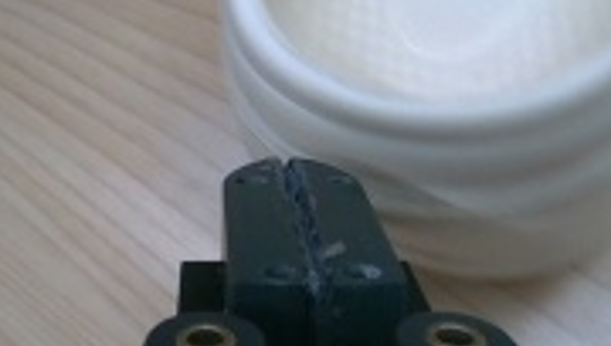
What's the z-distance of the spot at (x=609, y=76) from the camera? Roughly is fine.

11 cm

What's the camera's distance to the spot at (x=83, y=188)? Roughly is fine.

18 cm

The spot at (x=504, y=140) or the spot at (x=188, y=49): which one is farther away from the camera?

the spot at (x=188, y=49)

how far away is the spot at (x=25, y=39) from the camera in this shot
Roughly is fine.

20 cm

